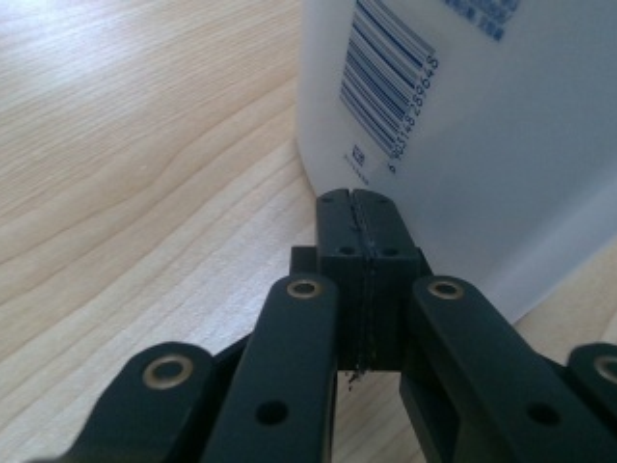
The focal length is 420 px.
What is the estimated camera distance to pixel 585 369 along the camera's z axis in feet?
0.187

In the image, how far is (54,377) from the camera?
11.4cm

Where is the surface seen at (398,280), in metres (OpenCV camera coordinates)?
(0.017, 0.010, 0.081)

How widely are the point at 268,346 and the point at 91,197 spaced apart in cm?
10.4

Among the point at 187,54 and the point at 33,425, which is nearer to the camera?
the point at 33,425

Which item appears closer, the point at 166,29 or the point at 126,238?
the point at 126,238

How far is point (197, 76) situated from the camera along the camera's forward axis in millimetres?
166

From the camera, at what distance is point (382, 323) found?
8.3 cm

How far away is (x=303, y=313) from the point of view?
2.72 inches

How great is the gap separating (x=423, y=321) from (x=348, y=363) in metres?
0.022

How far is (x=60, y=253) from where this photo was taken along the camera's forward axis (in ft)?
0.426

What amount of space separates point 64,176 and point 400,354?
0.123 metres

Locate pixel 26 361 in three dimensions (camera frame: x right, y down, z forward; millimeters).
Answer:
(-76, 35, 115)

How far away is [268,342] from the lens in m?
0.063

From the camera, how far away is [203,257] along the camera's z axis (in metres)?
0.131

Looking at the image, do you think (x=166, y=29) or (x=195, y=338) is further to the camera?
(x=166, y=29)

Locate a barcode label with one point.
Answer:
[392, 81]

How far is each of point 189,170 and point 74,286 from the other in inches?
2.00
